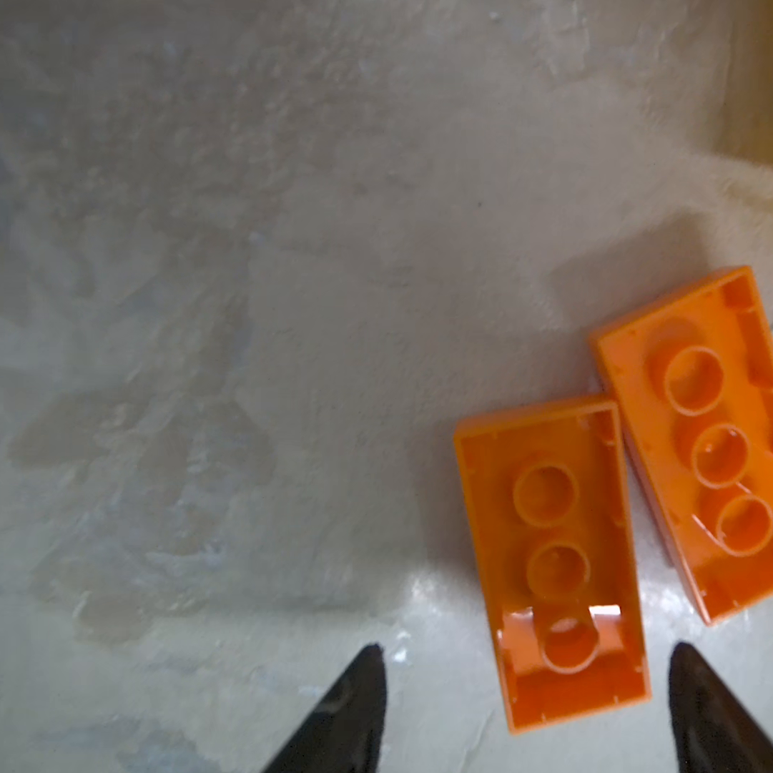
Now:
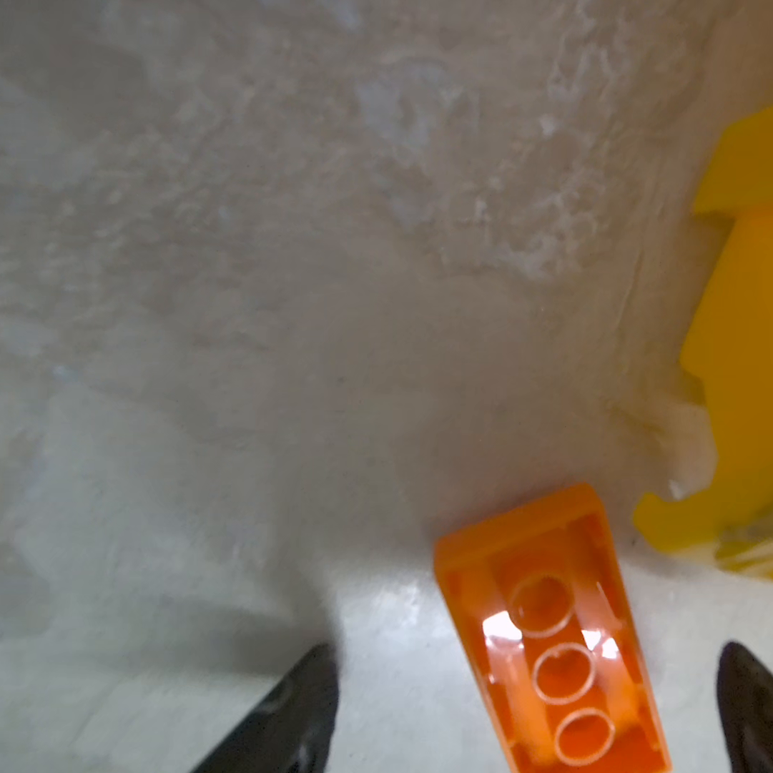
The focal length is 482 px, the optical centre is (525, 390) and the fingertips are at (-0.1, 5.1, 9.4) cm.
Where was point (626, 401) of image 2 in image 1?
[742, 180]
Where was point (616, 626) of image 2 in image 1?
[769, 397]
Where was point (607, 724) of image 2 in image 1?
[767, 513]
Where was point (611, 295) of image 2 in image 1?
[710, 73]
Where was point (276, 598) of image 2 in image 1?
[452, 423]
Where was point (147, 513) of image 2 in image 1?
[336, 358]
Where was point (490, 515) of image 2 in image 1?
[632, 310]
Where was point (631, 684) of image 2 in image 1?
out of view
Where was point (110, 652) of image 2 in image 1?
[323, 494]
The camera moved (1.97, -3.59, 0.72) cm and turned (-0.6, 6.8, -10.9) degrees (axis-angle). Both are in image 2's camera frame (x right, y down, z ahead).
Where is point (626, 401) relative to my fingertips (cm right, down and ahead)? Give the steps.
Match in image 1: (742, 180)
Lens distortion: small, but non-square pixels can throw off triangulation
Estimated depth ≈ 9.8 cm
Right of the camera = (x - centre x) · depth / focal length = (626 - 525) · 9.8 / 482 = 2.1 cm
Down from the camera = (y - centre y) · depth / focal length = (401 - 390) · 9.8 / 482 = 0.2 cm
From the fingertips = (right, down, depth) - fingertips = (2.1, 0.2, 9.8) - (-0.1, 5.1, 9.4) = (2.2, -4.9, 0.4) cm
Between the fingers? no
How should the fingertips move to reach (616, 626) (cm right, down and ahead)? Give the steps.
Match in image 1: (769, 397)
Lens distortion: small
Corrected for the turn = (769, 397) rotated by (0.6, -6.8, 10.9) degrees = (696, 430)
Shift in y = 430 - 626 = -196 px
Pixels from centre = 430 - 390 = 40 px
Depth = (focal length · move down - pixels from centre · move ahead) / shift = (482 · (-3.59) - 40 · 0.72) / (-196) = (-1730.38 - 28.8) / (-196) = -1759.18 / (-196) = 9.0 cm
Right of the camera ≈ 1.7 cm
Down from the camera ≈ 4.1 cm
From the fingertips = (right, down, depth) - fingertips = (1.7, 4.1, 9.0) - (-0.1, 5.1, 9.4) = (1.8, -1.0, -0.4) cm
Between the fingers? maybe
